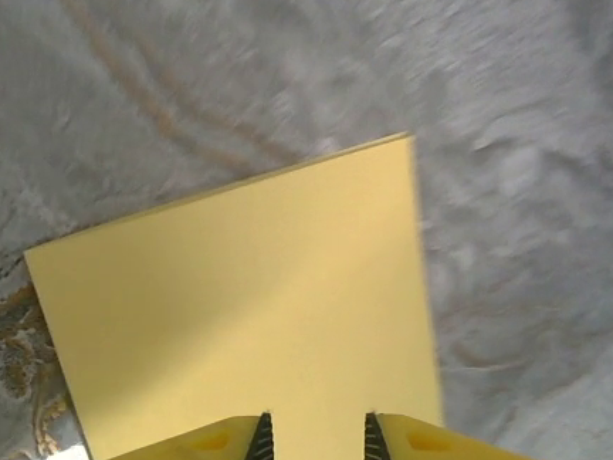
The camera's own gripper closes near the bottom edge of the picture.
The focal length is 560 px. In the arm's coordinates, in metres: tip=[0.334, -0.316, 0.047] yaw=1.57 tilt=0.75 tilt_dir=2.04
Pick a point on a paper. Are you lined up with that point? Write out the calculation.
Paper: pixel (249, 321)
Going straight down, the gripper lands at: (217, 382)
Error right in the picture: about 0.008 m
Error up in the picture: about 0.012 m
Picture right, in the arm's axes = (cos(yaw), sin(yaw)) = (cos(1.57), sin(1.57)) = (0.001, 1.000)
Picture up, in the arm's axes = (-sin(yaw), cos(yaw)) = (-1.000, 0.001)
Move = error right * picture right + error up * picture up = 0.008 * (0.001, 1.000) + 0.012 * (-1.000, 0.001) = (-0.012, 0.008) m
New position = tip + move = (0.334, -0.316) + (-0.012, 0.008) = (0.322, -0.308) m
Length of the move = sqrt((-0.012)^2 + 0.008^2) = 0.014 m
Lined up (within 0.02 m)? 0.014 < 0.02, so yes
